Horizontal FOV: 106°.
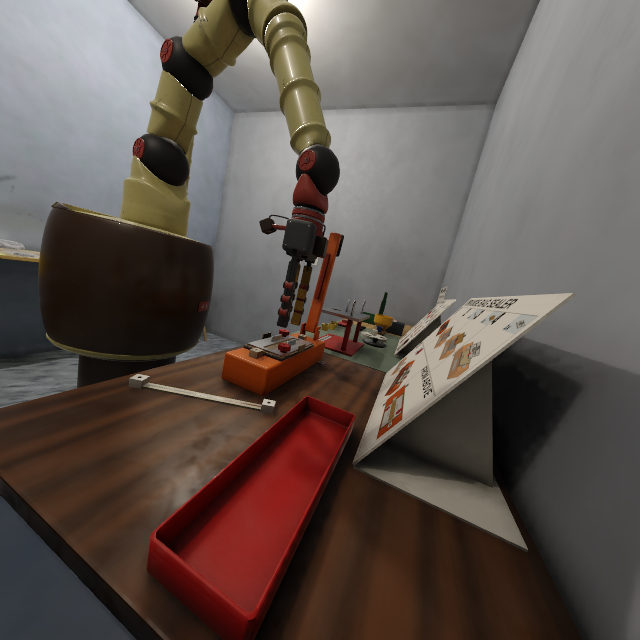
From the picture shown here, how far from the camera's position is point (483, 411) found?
328 mm

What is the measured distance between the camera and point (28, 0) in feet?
4.475

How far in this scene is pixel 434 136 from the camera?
2063 millimetres

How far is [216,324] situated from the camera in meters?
3.080

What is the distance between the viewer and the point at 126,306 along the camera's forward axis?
56.8 centimetres

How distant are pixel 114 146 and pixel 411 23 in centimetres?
224.0

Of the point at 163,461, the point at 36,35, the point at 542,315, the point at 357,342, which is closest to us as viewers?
the point at 542,315

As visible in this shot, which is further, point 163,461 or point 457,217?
point 457,217

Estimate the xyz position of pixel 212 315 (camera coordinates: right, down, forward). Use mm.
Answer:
(-1379, -58, 3093)

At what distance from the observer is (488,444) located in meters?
0.328

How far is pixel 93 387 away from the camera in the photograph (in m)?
0.358

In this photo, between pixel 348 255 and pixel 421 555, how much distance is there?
92.61 inches

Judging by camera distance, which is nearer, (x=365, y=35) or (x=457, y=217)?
(x=365, y=35)

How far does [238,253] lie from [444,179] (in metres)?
2.232

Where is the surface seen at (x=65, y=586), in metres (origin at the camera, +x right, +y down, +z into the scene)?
(-0.164, 0.172, 0.156)

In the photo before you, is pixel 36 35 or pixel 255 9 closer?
pixel 255 9

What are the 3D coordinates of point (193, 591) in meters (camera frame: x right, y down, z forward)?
(-0.080, 0.172, 0.153)

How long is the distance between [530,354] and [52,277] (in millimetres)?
971

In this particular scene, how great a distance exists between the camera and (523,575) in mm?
227

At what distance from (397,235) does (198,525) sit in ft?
7.815

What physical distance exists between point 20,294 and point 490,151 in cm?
318.7

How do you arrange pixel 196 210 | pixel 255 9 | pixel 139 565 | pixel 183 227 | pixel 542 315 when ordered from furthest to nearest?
pixel 196 210 > pixel 183 227 > pixel 255 9 > pixel 542 315 > pixel 139 565

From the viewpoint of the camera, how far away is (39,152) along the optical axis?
154.2 cm
